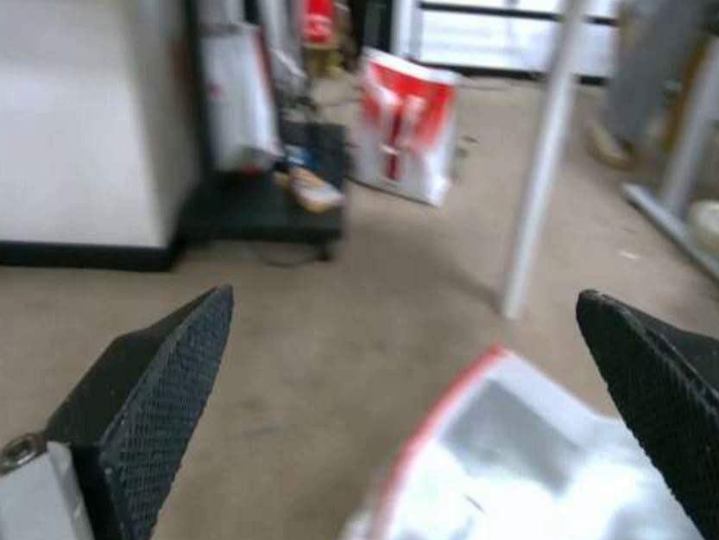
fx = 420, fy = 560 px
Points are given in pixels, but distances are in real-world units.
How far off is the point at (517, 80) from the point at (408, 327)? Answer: 2404 mm
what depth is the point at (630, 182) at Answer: 1600 mm
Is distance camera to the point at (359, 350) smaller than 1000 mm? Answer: yes
